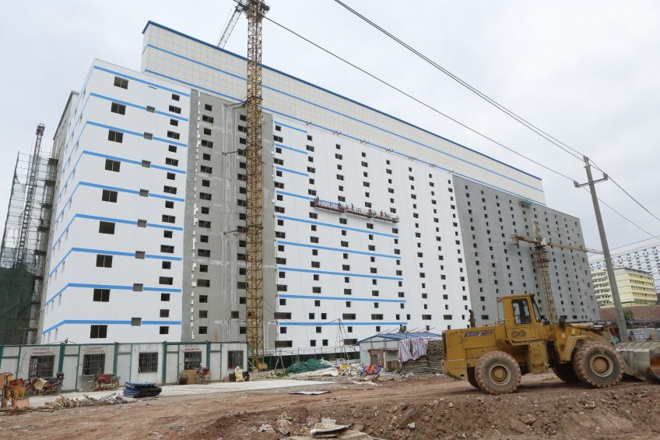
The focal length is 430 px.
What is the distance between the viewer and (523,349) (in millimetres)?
14469

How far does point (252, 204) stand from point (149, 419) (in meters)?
36.1

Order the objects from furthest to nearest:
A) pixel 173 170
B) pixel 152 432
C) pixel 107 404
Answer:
1. pixel 173 170
2. pixel 107 404
3. pixel 152 432

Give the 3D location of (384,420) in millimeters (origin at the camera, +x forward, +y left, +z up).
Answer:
(10867, -1377, -5020)

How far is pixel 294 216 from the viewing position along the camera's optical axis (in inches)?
2094

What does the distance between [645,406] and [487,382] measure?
4.01 m

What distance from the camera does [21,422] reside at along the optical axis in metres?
14.1

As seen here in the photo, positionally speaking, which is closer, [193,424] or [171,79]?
[193,424]

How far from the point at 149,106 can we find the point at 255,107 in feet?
38.8

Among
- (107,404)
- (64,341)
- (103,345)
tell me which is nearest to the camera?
(107,404)

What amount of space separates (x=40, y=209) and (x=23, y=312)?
42.2ft

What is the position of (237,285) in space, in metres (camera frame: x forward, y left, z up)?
(46.31, 9.86, -6.99)

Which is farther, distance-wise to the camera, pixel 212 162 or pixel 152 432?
pixel 212 162

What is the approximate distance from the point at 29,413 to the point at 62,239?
2918 centimetres

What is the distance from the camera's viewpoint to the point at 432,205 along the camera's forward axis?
70.9 meters

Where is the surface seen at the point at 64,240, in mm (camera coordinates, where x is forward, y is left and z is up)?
(40594, 24915, -1897)

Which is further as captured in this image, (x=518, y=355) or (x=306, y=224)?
(x=306, y=224)

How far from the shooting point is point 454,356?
14.4 m

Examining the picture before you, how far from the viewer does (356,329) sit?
53750 millimetres

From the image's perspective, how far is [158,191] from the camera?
43.2 m

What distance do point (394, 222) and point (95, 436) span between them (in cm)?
5487

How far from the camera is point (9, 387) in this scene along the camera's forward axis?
59.0ft

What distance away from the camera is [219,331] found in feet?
143
